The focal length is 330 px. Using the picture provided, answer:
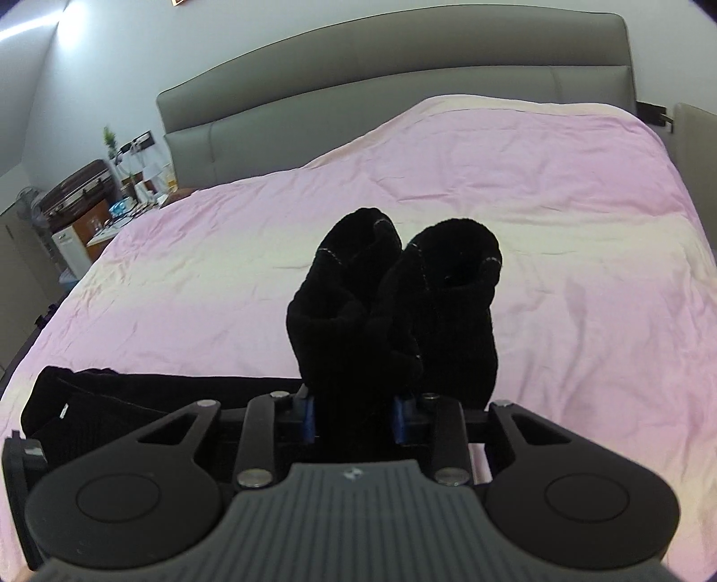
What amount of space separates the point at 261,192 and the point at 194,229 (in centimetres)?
21.3

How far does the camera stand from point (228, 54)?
103.8 cm

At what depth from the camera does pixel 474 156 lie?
64.4 cm

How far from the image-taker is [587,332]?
34.4cm

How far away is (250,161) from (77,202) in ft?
4.028

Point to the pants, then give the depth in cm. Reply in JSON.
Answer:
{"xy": [112, 403], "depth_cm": 41.9}

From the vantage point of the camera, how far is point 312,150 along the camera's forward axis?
3.400 feet

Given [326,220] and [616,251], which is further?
[326,220]

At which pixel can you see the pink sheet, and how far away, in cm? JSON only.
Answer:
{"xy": [560, 224], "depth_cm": 48.8}

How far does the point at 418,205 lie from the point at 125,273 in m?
0.796

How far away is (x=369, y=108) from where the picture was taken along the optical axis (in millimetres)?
930

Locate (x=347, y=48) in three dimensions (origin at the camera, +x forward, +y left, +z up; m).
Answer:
(0.866, 0.015, 0.833)

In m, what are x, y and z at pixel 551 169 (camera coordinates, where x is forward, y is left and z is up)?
(0.557, -0.406, 0.271)

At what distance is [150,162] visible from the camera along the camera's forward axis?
1501mm

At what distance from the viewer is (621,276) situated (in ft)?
1.253

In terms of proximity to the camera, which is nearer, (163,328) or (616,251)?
(616,251)

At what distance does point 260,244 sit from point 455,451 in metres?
0.677

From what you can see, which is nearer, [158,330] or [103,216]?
[158,330]

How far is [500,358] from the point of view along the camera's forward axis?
359mm
